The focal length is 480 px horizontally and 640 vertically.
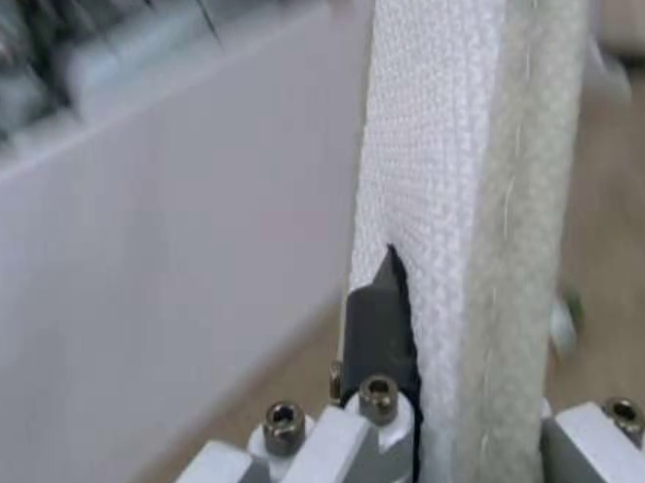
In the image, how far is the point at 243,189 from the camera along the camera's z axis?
752 mm

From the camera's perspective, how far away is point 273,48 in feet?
2.40

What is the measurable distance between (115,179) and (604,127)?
1.07 metres

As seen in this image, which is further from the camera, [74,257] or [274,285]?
[274,285]

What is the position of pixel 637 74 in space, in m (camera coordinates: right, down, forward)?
(0.863, -0.345, 1.224)

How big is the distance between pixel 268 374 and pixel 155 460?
0.21 meters

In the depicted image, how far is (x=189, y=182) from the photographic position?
70.4 centimetres

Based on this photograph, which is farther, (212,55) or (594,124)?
(594,124)

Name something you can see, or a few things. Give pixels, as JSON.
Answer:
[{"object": "slipper", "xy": [474, 251]}]

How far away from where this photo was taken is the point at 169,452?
30.67 inches

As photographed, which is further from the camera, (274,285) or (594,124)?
(594,124)

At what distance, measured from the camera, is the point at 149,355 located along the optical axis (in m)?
0.73

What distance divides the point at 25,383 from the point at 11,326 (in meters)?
0.06

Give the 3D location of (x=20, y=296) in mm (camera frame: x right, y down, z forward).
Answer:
(-362, 52, 617)

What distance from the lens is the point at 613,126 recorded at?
1.09 m

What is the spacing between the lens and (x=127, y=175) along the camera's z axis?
657 millimetres

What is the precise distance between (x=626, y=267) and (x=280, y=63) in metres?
0.64

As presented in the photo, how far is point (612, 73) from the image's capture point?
3.963 feet
